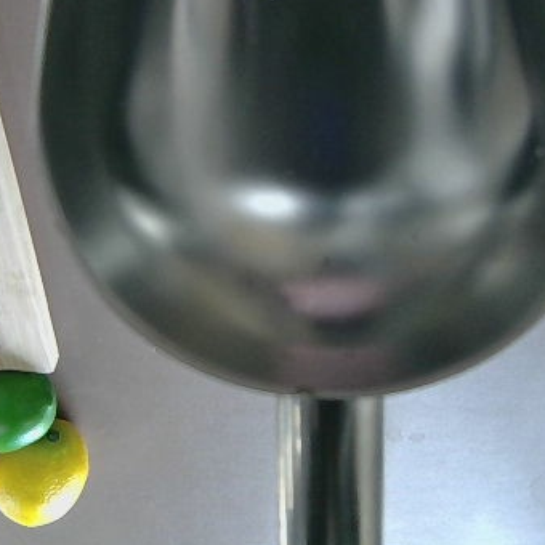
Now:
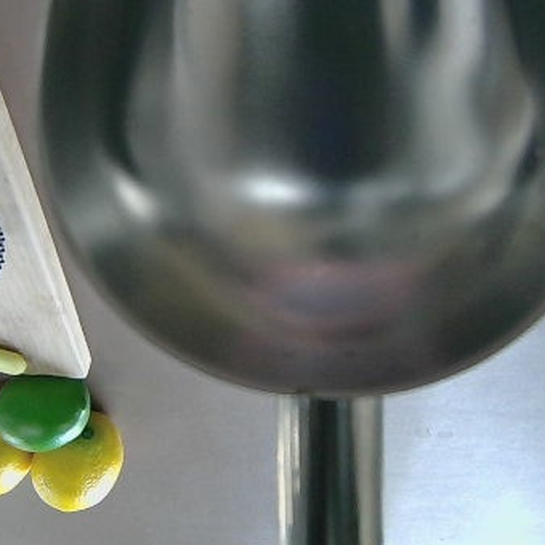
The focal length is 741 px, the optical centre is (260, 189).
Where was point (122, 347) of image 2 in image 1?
[91, 339]
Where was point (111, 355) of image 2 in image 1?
[80, 351]
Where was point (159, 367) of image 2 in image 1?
[128, 363]
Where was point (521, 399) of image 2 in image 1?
[491, 391]
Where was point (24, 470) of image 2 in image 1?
out of view
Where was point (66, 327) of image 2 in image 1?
[35, 311]
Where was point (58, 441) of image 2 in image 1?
[22, 440]
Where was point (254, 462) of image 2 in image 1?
[223, 479]
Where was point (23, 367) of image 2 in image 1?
out of view
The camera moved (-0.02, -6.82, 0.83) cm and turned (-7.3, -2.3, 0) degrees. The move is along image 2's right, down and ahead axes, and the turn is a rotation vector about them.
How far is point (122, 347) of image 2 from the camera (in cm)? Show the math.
Match in image 1: (91, 339)
Lens distortion: small
Corrected for the turn = (91, 339) rotated by (7.3, 2.3, 0) degrees = (125, 242)
Parallax in y = 242 − 347 = -105 px
Pixels from centre = 242 − 189 = 53 px
Depth = (focal length × move down − pixels from centre × move ahead) ÷ parallax = (741 × (-6.82) − 53 × 0.83) ÷ (-105) = (-5053.62 − 43.99) ÷ (-105) = -5097.61 ÷ (-105) = 48.5 cm
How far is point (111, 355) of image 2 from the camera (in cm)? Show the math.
Match in image 1: (80, 351)
Lens distortion: small
Corrected for the turn = (80, 351) rotated by (7.3, 2.3, 0) degrees = (114, 253)
Parallax in y = 253 − 355 = -102 px
Pixels from centre = 253 − 189 = 64 px
Depth = (focal length × move down − pixels from centre × move ahead) ÷ parallax = (741 × (-6.82) − 64 × 0.83) ÷ (-102) = (-5053.62 − 53.12) ÷ (-102) = -5106.74 ÷ (-102) = 50.1 cm
